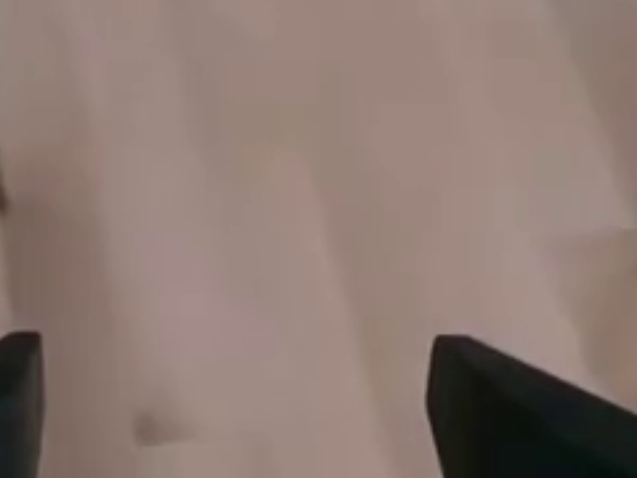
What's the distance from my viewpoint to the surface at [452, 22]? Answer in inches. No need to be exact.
It's about 17 in away.
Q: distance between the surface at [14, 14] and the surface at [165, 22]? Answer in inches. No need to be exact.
3 in
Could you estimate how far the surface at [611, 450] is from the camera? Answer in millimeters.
Estimated at 80 mm.
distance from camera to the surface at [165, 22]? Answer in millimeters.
388 mm from the camera.
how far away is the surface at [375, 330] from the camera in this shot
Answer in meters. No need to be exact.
It's 0.36 m away.
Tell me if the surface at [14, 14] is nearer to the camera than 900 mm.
yep
